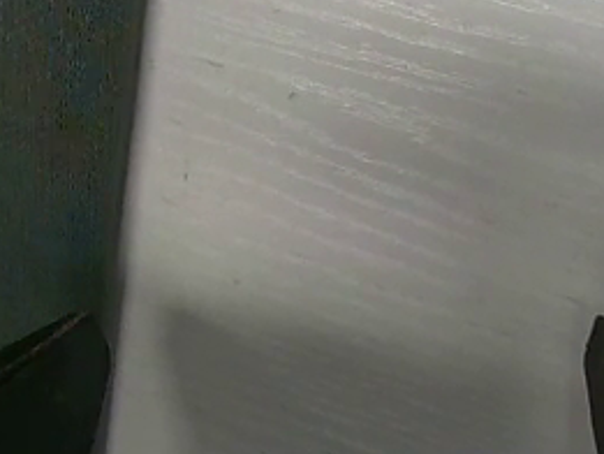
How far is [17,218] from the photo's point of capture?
173 mm

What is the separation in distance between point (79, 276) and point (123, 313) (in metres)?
0.01

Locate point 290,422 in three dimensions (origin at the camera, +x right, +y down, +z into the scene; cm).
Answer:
(-0.2, 3.7, 17.3)

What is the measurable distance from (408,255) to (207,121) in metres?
0.04

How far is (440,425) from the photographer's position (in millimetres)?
165

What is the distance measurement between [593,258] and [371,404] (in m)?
0.05

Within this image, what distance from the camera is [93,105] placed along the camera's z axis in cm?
16.4

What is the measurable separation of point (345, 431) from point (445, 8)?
0.08m

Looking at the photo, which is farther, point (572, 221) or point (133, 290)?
point (133, 290)

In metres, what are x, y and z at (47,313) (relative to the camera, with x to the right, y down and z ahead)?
(-0.048, 0.017, 0.177)

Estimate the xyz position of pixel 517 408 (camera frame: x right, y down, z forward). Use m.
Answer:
(0.039, 0.033, 0.160)

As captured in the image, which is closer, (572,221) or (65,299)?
(572,221)

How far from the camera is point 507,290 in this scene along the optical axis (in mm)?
154

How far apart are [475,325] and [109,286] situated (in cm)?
6.9

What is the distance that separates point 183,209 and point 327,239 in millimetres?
27

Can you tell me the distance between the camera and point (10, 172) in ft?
0.56

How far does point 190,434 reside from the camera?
18.0cm

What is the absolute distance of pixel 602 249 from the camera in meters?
0.15

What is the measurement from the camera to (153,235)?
170 mm

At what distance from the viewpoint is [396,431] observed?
168 millimetres

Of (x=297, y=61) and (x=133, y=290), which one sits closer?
(x=297, y=61)
